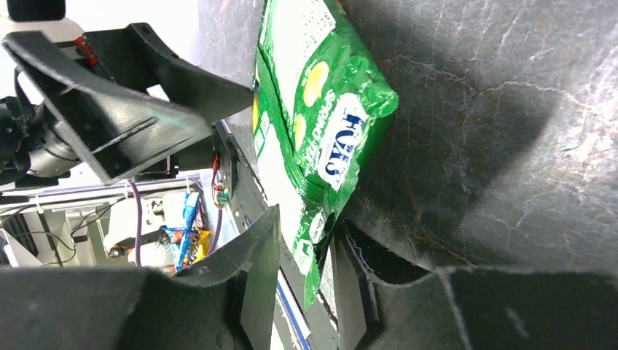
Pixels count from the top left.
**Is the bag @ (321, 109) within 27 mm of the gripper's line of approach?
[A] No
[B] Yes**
[A] No

